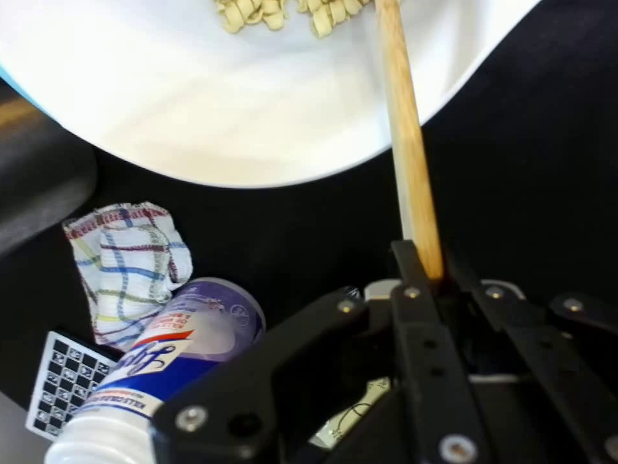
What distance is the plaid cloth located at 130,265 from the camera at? 52.0 cm
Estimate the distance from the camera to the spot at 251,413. 8.7 cm
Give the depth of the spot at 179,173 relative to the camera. 25.9 cm
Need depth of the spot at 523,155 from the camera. 36.5 cm
